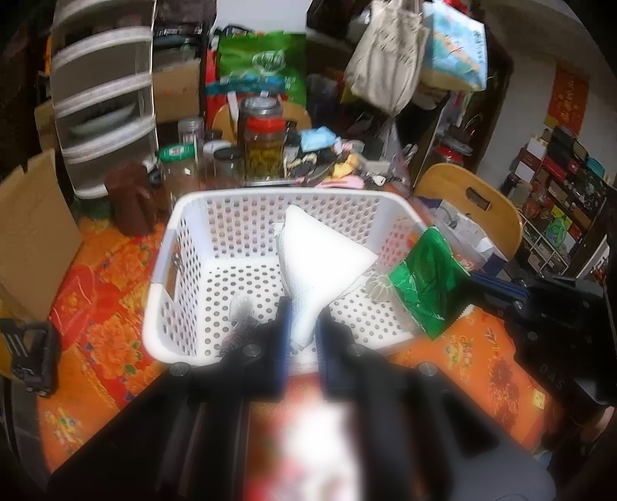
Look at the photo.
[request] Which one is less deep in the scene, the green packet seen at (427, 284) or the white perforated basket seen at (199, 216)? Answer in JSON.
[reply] {"answer": "green packet"}
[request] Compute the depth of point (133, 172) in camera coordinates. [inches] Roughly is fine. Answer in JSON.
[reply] {"answer_in": 13}
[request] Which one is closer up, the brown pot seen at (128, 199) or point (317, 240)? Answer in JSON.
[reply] {"answer": "point (317, 240)"}
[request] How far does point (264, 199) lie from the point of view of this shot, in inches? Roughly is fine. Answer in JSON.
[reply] {"answer_in": 12}
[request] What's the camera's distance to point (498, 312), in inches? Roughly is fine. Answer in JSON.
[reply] {"answer_in": 4}
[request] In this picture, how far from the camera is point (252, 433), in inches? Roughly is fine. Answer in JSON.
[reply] {"answer_in": 7}
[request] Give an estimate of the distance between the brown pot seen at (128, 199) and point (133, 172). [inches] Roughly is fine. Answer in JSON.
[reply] {"answer_in": 2}
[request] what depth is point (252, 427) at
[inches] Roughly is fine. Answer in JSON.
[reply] {"answer_in": 8}
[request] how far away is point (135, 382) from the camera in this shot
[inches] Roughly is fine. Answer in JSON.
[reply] {"answer_in": 8}
